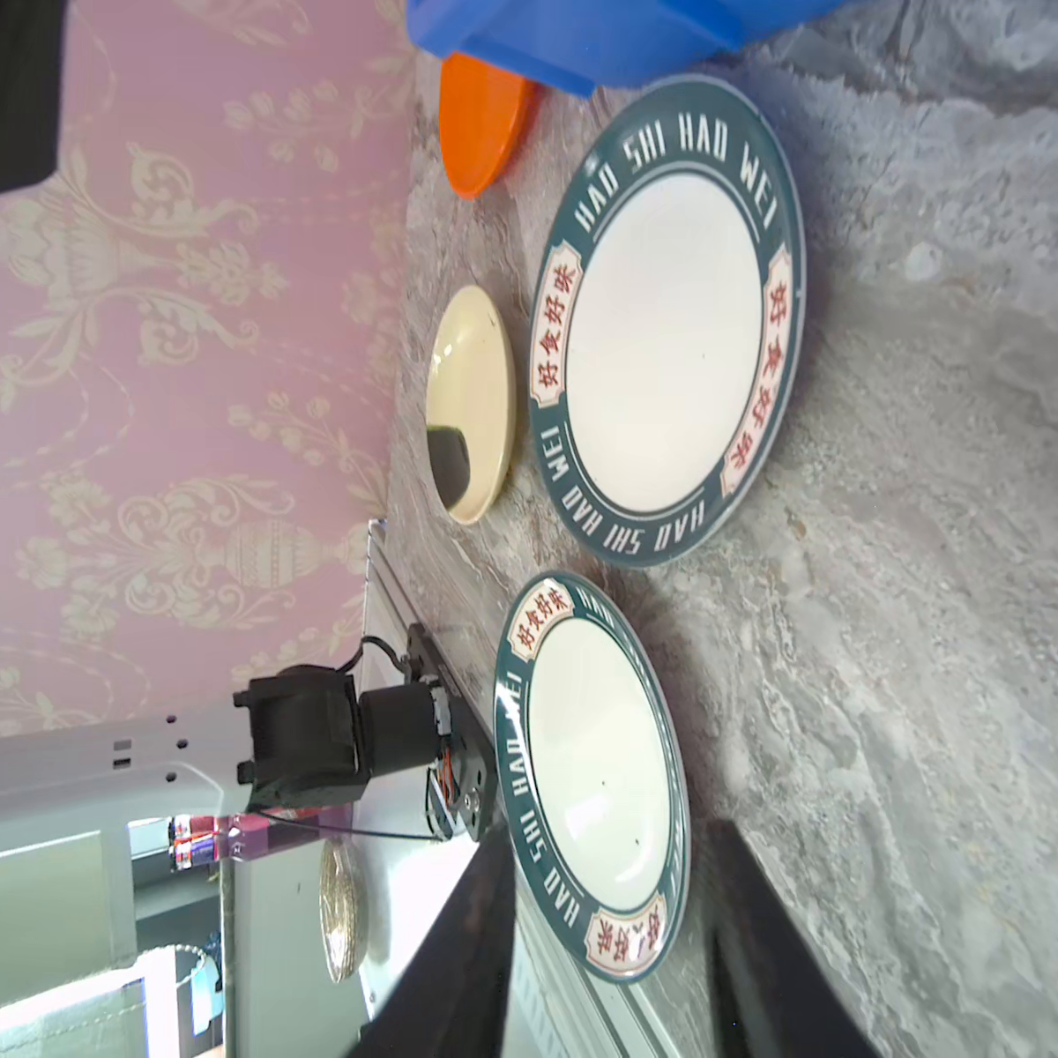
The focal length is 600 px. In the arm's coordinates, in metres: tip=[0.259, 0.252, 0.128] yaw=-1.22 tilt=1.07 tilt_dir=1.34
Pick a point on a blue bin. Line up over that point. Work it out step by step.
Blue bin: pixel (574, 46)
Spot straight below the gripper: (963, 724)
Gap right in the picture ≈ -0.115 m
Gap up in the picture ≈ 0.227 m
Picture right, in the arm's axes = (cos(yaw), sin(yaw)) = (cos(-1.22), sin(-1.22)) = (0.344, -0.939)
Picture up, in the arm's axes = (-sin(yaw), cos(yaw)) = (0.939, 0.344)
Move = gap right × picture right + gap up × picture up = -0.115 × (0.344, -0.939) + 0.227 × (0.939, 0.344) = (0.174, 0.186) m
New position = tip + move = (0.259, 0.252) + (0.174, 0.186) = (0.433, 0.438) m
Length of the move = √(0.174² + 0.186²) = 0.255 m
Lined up before the move (within 0.02 m)? 0.255 ≥ 0.02, so no
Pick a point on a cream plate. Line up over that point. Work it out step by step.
Cream plate: pixel (468, 402)
Spot straight below the gripper: (963, 724)
Gap right in the picture ≈ -0.328 m
Gap up in the picture ≈ 0.138 m
Picture right, in the arm's axes = (cos(yaw), sin(yaw)) = (cos(-1.22), sin(-1.22)) = (0.344, -0.939)
Picture up, in the arm's axes = (-sin(yaw), cos(yaw)) = (0.939, 0.344)
Move = gap right × picture right + gap up × picture up = -0.328 × (0.344, -0.939) + 0.138 × (0.939, 0.344) = (0.017, 0.355) m
New position = tip + move = (0.259, 0.252) + (0.017, 0.355) = (0.276, 0.607) m
Length of the move = √(0.017² + 0.355²) = 0.355 m
Lined up before the move (within 0.02 m)? 0.355 ≥ 0.02, so no
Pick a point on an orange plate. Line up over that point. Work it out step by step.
Orange plate: pixel (486, 97)
Spot straight below the gripper: (963, 724)
Gap right in the picture ≈ -0.281 m
Gap up in the picture ≈ 0.319 m
Picture right, in the arm's axes = (cos(yaw), sin(yaw)) = (cos(-1.22), sin(-1.22)) = (0.344, -0.939)
Picture up, in the arm's axes = (-sin(yaw), cos(yaw)) = (0.939, 0.344)
Move = gap right × picture right + gap up × picture up = -0.281 × (0.344, -0.939) + 0.319 × (0.939, 0.344) = (0.203, 0.374) m
New position = tip + move = (0.259, 0.252) + (0.203, 0.374) = (0.462, 0.626) m
Length of the move = √(0.203² + 0.374²) = 0.426 m
Lined up before the move (within 0.02 m)? 0.426 ≥ 0.02, so no
